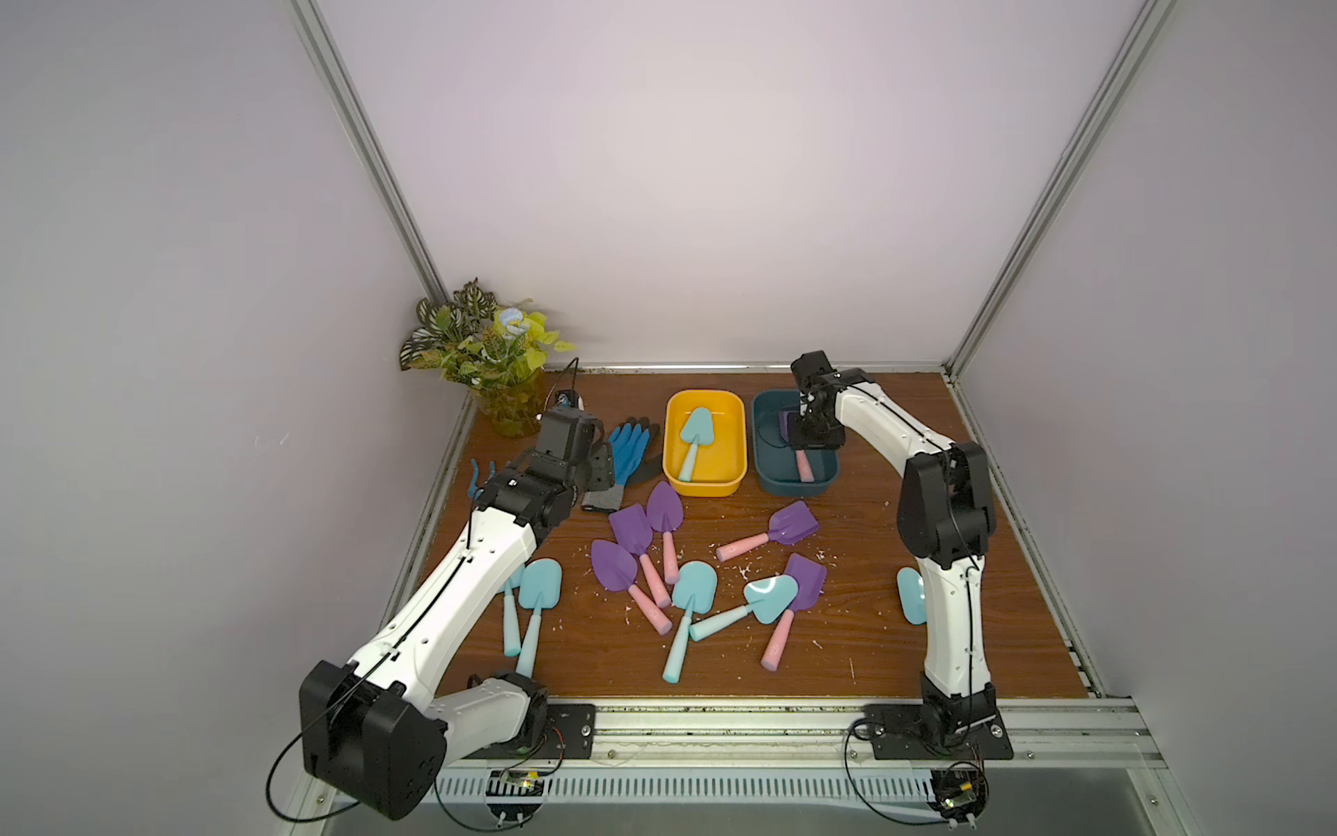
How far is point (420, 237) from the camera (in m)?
0.99
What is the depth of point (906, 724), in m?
0.75
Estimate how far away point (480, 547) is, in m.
0.49
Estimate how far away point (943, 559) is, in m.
0.59
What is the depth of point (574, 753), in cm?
73.3
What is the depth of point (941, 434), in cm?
62.2
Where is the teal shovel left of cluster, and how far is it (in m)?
(699, 428), 1.105 m
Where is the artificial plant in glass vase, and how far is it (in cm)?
(501, 350), 99.7 cm
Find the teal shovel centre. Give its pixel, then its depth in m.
(692, 593), 0.881 m
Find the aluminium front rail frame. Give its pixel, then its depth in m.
(679, 768), 0.726 m
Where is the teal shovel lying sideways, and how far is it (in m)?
(767, 597), 0.876 m
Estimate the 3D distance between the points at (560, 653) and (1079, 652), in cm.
87.2
